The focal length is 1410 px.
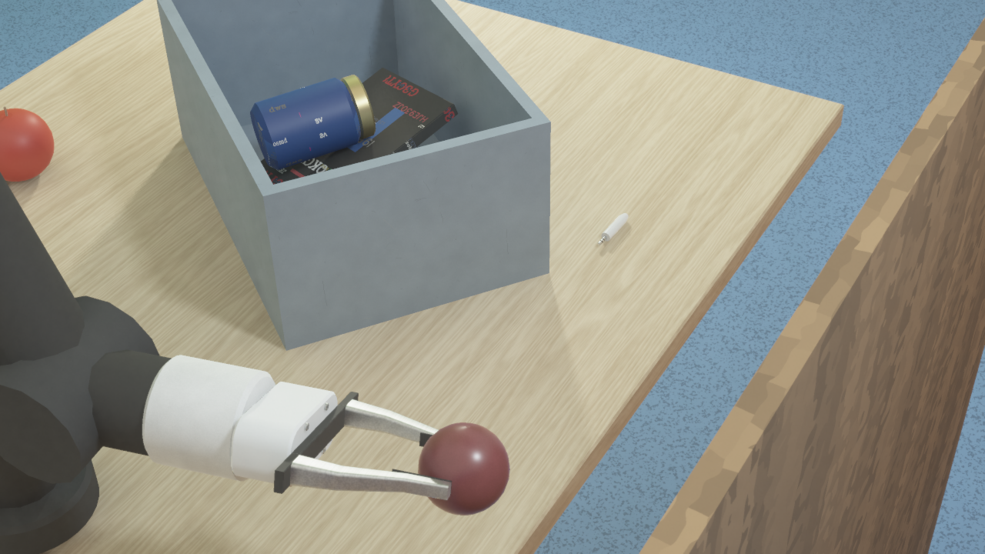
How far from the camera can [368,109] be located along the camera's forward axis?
131.7 centimetres

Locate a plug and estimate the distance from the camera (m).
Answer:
(613, 228), 1.372 m

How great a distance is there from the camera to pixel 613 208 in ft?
4.631

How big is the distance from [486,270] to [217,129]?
27.7 centimetres

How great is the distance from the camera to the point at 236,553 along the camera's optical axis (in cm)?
107.8

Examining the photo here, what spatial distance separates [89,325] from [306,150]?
435 mm

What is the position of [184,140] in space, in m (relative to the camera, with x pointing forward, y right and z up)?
(1.519, -0.333, 0.147)

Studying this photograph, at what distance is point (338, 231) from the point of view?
1202mm

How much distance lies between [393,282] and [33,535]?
377mm

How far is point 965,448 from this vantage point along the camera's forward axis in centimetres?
211.7

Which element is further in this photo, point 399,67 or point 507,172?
point 399,67

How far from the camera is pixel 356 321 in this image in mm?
1270

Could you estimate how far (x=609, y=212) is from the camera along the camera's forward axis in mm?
1407

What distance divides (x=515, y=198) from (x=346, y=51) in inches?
14.60

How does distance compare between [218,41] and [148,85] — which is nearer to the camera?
[218,41]

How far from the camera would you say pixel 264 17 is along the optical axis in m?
1.470

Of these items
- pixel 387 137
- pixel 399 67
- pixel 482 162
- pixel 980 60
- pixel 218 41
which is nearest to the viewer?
pixel 980 60

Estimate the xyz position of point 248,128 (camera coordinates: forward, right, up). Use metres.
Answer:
(1.532, -0.265, 0.161)
